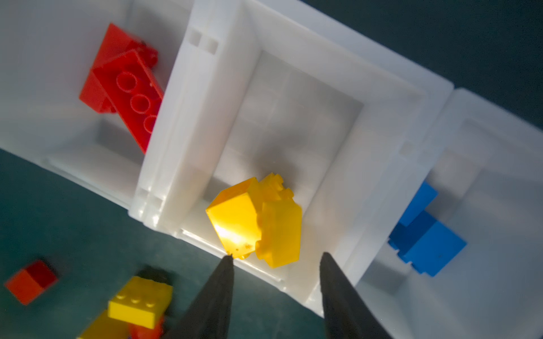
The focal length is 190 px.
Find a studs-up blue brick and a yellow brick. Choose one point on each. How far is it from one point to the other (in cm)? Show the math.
Studs-up blue brick: at (428, 245), depth ~ 15.4 cm
Yellow brick: at (106, 327), depth ~ 22.2 cm
Gap across the image ~ 34.2 cm
Depth gap = 22.2 - 15.4 = 6.8 cm
Straight-line distance = sqrt(gap across the image**2 + depth gap**2) = sqrt(34.2**2 + 6.8**2) = 34.9 cm
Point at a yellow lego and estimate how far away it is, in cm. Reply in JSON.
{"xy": [140, 302], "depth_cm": 19.7}
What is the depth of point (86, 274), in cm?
22.9
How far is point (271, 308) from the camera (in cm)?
21.8
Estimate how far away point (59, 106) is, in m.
0.144
